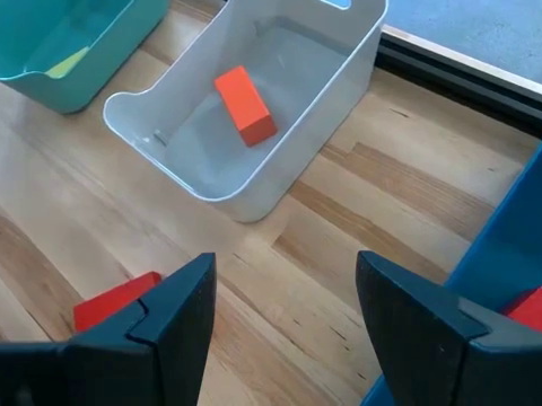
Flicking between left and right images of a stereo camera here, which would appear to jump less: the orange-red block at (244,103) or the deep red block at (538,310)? the orange-red block
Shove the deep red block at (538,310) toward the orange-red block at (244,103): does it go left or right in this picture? left
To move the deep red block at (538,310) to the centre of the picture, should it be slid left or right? left
